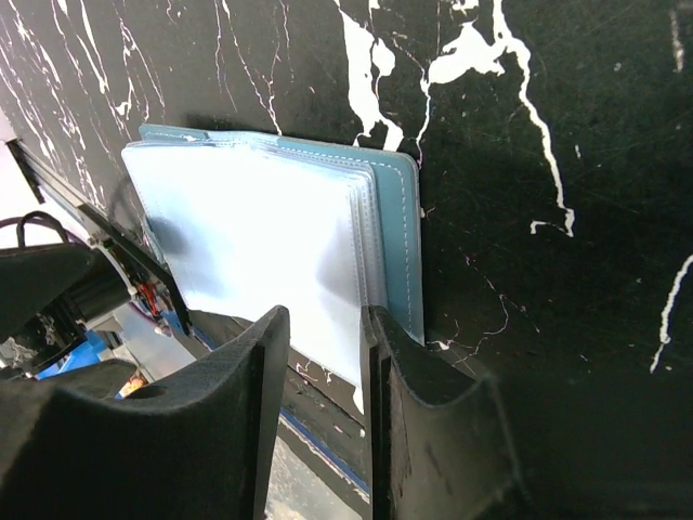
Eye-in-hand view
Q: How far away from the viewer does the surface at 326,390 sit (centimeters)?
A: 24 cm
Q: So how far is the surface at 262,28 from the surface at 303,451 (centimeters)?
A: 29 cm
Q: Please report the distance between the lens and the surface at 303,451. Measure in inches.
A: 13 in
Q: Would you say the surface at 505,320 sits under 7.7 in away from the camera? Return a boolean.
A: true
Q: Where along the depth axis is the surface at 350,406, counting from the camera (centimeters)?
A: 23 cm
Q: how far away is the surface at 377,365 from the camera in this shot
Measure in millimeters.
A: 97 mm
